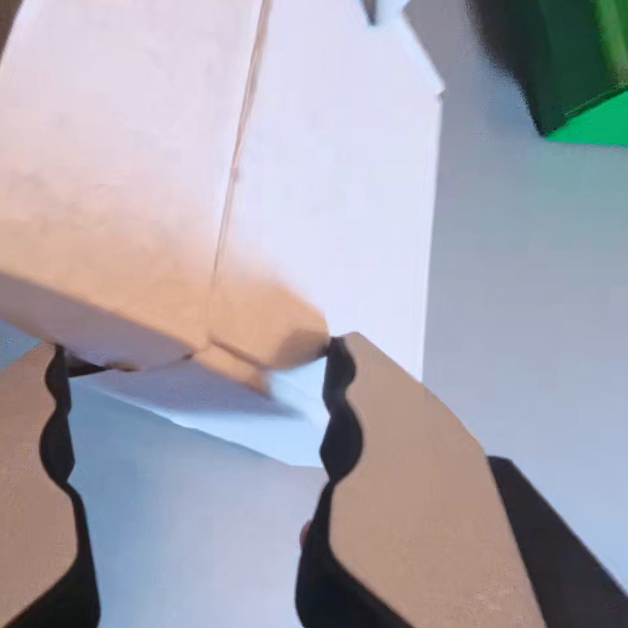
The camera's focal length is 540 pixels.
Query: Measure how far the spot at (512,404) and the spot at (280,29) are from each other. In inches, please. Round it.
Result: approx. 8 in
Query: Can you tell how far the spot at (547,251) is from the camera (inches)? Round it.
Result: approx. 13 in
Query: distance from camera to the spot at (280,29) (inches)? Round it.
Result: approx. 6 in
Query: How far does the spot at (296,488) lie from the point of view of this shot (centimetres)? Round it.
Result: approx. 22 cm
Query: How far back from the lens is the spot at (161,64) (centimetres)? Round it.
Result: approx. 12 cm
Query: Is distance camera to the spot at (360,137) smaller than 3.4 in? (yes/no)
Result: no
